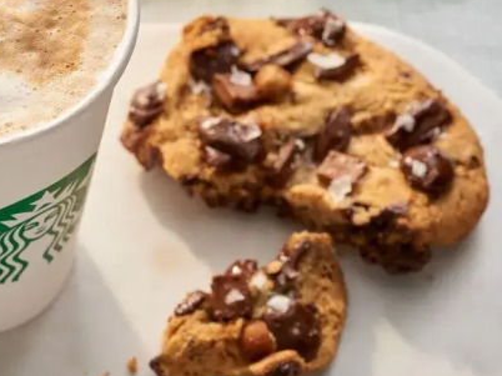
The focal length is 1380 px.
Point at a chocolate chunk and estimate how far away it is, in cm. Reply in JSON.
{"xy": [282, 58], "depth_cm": 37.3}
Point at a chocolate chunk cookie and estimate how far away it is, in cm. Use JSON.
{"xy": [315, 134], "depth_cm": 36.2}
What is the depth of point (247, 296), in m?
0.34
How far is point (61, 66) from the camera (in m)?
0.29
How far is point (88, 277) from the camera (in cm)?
35.5
